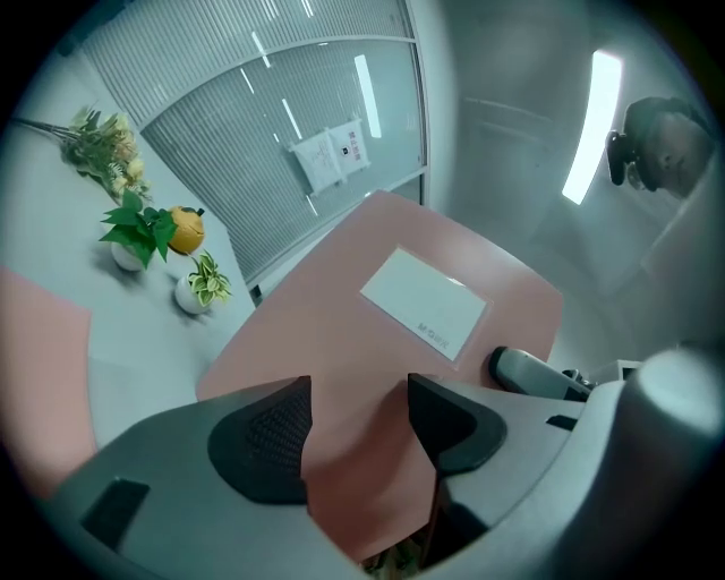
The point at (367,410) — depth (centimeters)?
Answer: 9.1
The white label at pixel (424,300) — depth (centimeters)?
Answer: 10.8
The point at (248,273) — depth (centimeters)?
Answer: 107.4
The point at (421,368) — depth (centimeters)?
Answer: 9.6
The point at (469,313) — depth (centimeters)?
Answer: 10.4
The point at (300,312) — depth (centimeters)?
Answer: 11.1
